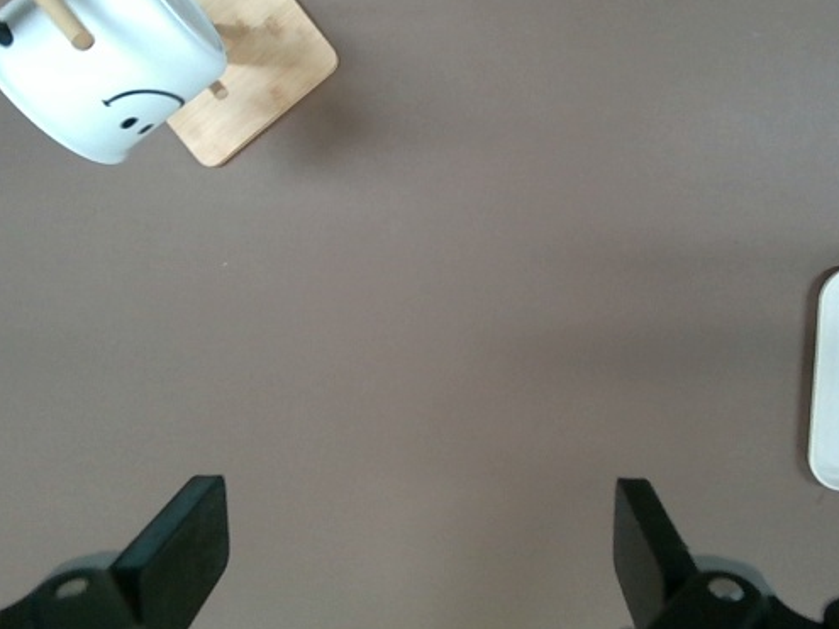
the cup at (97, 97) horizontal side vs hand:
left
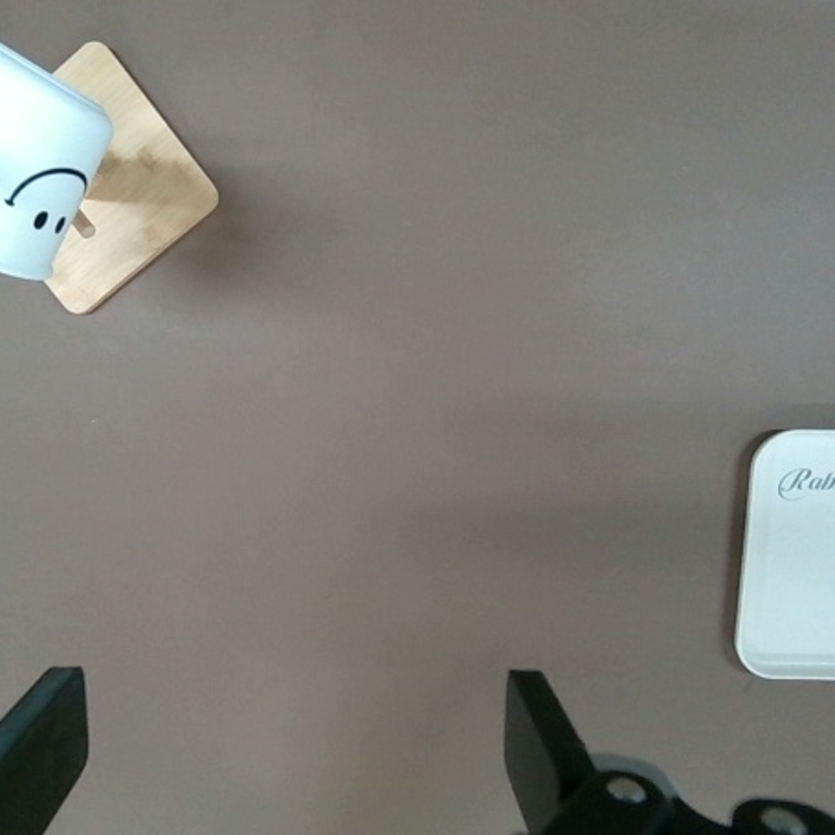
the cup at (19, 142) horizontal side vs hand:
left
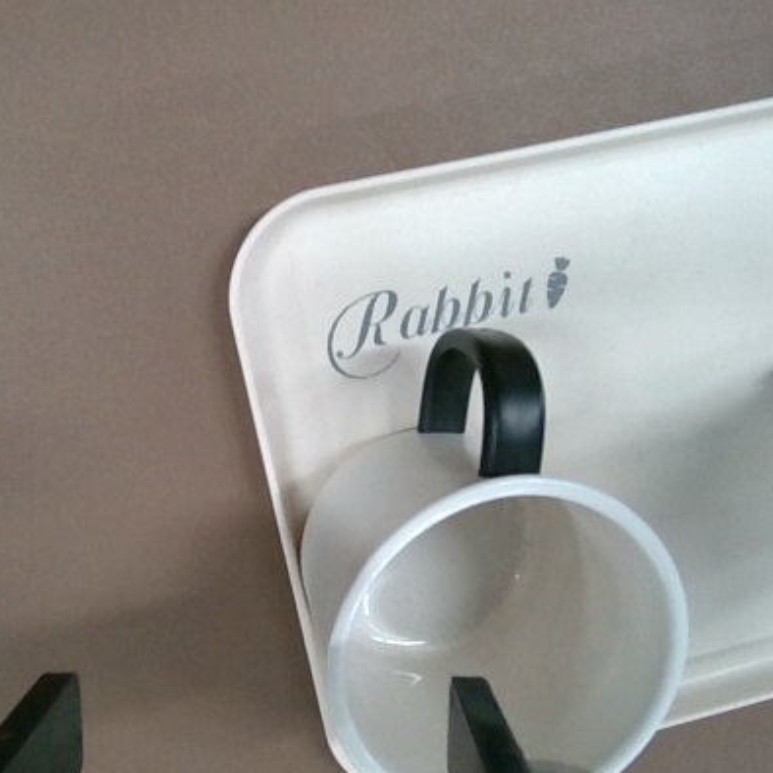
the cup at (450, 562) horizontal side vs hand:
right
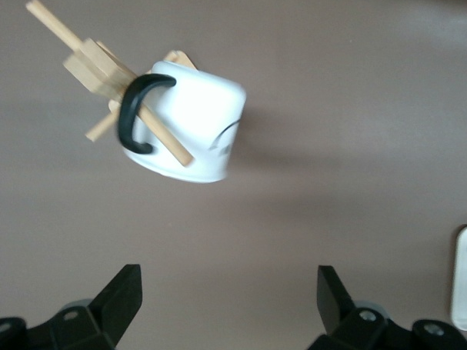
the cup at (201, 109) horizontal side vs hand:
left
